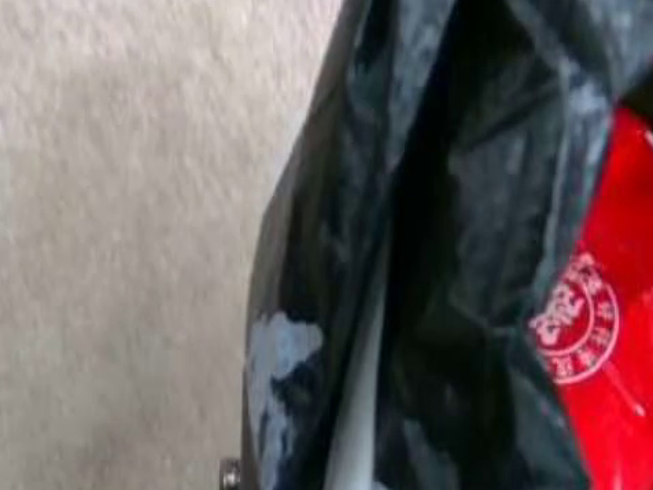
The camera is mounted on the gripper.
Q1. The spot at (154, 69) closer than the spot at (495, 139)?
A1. No.

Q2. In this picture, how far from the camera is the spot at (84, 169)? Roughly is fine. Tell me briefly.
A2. 378mm, roughly.

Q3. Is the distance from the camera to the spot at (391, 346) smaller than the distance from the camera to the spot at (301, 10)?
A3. Yes.

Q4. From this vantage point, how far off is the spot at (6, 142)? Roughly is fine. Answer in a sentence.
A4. Its depth is about 351mm.

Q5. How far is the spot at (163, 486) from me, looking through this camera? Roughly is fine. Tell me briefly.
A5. 373mm, roughly.

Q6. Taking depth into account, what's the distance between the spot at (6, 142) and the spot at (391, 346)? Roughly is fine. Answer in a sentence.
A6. My estimate is 332mm.

